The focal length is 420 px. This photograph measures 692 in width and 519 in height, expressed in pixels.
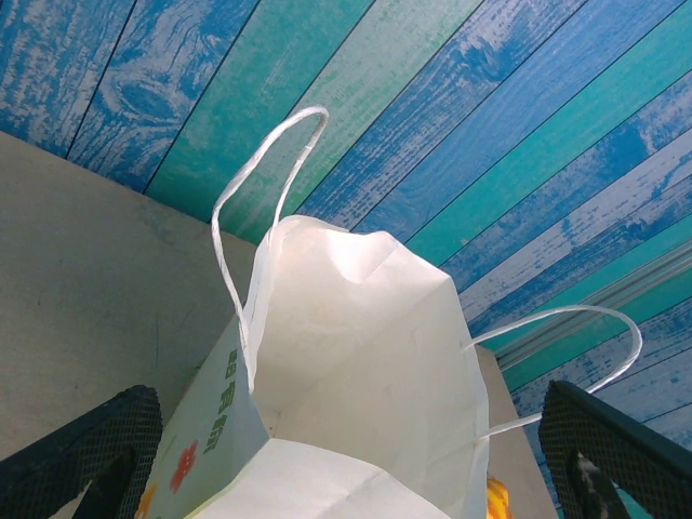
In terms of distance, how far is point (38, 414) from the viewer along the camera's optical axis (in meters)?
0.334

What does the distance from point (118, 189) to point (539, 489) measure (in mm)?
835

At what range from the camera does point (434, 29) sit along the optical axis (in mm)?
475

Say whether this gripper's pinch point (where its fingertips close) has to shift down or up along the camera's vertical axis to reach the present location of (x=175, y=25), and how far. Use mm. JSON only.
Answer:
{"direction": "up", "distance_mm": 278}

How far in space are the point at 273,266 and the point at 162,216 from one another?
337 mm

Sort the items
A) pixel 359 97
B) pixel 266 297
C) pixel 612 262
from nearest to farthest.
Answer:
pixel 266 297 → pixel 359 97 → pixel 612 262

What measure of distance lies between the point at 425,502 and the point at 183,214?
50.1 centimetres

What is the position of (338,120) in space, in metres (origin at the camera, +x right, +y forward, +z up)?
(-0.011, 0.538, 0.178)

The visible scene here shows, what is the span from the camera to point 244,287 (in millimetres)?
571

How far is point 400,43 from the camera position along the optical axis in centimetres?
48.0

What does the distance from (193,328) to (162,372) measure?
6.7 cm

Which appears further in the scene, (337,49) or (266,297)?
(337,49)

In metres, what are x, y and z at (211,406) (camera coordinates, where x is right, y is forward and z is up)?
(-0.081, 0.248, -0.086)

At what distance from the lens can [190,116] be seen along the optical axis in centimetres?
50.5

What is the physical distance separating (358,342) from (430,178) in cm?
31.7

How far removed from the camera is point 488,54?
0.503 metres

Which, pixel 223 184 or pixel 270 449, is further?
pixel 223 184

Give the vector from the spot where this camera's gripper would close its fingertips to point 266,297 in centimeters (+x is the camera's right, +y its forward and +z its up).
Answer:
(-5.0, 16.0, 1.0)

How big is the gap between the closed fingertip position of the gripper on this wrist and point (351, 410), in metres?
0.299

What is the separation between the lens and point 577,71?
0.533 metres

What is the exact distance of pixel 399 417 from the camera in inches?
12.71

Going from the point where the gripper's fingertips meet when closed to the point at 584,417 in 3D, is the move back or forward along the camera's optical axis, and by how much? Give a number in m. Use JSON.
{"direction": "back", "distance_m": 0.018}

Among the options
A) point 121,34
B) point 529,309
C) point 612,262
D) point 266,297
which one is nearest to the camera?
point 266,297

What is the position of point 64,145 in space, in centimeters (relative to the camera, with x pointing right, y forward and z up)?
(-34.3, 50.5, 13.9)

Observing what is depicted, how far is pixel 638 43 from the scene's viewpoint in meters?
0.518

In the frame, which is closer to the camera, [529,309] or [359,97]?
[359,97]

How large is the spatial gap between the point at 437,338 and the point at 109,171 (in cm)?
46.5
